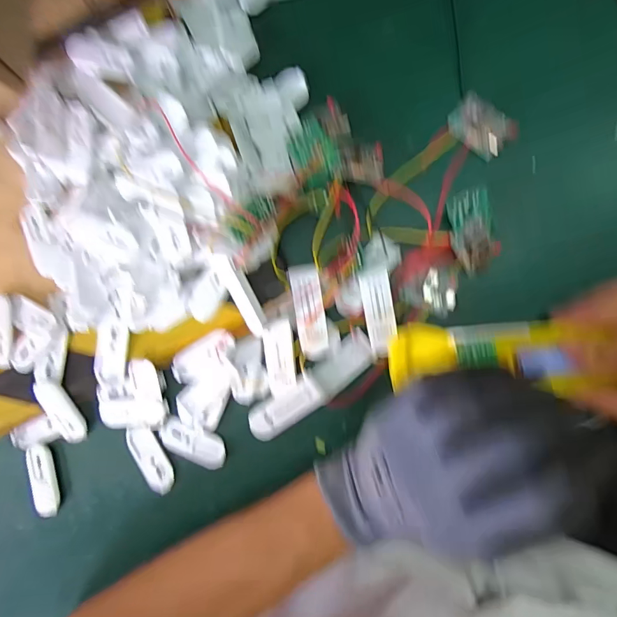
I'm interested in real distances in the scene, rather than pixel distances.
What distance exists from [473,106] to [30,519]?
1.413 ft

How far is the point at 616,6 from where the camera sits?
29.0 centimetres

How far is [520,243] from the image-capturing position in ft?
0.979

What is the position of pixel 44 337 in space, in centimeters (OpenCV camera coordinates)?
(-18.4, 2.0, 29.7)

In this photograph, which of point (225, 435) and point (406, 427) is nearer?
point (406, 427)

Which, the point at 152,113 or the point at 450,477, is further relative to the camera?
the point at 152,113

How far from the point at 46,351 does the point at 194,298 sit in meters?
0.111

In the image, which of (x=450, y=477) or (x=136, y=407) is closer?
(x=450, y=477)

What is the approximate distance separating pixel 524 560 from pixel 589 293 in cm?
24.3

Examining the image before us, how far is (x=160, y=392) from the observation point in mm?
307

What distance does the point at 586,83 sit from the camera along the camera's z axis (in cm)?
29.4

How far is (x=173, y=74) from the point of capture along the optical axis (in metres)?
0.291

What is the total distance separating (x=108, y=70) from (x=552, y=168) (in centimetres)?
31.1

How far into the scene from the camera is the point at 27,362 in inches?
11.79

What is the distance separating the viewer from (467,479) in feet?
0.613

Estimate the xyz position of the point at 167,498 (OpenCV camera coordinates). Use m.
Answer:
(-0.102, 0.138, 0.310)

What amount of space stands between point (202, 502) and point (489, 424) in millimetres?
216

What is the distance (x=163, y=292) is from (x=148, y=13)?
19.1 cm

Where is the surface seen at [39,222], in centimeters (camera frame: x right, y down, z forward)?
(-18.9, -6.0, 30.0)

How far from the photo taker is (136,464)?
31.2cm

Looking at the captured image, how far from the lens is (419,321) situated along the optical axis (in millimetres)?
301
